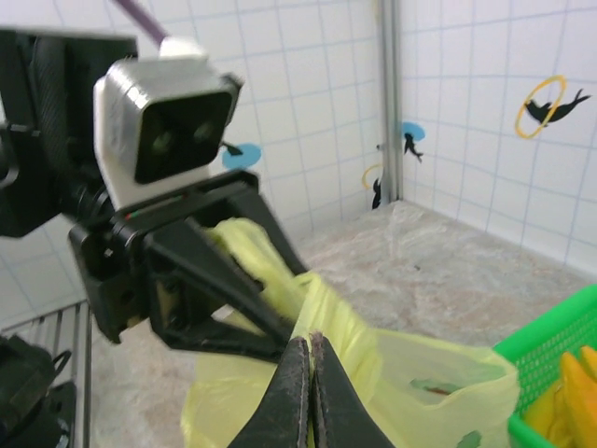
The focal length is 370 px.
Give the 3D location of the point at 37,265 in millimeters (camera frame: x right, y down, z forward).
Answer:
(-460, 71, 628)

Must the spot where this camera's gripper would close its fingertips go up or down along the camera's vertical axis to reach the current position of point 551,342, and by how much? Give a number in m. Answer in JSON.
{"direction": "down", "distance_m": 0.083}

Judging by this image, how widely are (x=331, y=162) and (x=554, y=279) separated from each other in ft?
1.60

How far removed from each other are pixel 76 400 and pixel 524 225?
2.521ft

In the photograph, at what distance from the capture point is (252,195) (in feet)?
0.64

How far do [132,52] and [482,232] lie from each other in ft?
2.28

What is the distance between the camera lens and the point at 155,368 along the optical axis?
1.683ft

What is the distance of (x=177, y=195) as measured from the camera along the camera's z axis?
7.14 inches

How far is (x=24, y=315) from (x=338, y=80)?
75.5 centimetres

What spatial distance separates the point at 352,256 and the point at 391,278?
10.4cm

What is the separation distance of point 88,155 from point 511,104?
25.72 inches

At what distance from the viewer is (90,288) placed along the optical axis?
0.501 feet

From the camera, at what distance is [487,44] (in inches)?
24.41

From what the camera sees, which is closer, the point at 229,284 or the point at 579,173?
the point at 229,284

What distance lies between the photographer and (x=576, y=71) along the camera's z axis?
51.9cm

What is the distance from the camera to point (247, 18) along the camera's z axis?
655mm

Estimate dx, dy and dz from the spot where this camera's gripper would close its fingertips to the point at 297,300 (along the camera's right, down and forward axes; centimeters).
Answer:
(-0.4, -0.5, 4.8)

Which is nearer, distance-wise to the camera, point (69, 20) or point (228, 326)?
point (228, 326)

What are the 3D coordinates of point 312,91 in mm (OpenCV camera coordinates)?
(23, -280, 764)

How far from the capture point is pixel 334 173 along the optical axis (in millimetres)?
861

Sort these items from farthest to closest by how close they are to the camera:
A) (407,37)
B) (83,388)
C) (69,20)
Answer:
(407,37) > (69,20) > (83,388)

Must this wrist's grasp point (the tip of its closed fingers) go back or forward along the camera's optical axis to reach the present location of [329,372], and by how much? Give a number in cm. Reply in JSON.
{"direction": "back", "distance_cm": 2.3}

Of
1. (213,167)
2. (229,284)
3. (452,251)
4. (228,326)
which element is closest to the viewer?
(229,284)

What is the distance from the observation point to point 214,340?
0.548 feet

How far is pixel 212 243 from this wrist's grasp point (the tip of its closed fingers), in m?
0.07

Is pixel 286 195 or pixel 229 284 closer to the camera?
pixel 229 284

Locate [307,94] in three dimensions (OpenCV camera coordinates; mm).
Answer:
(11, -270, 760)
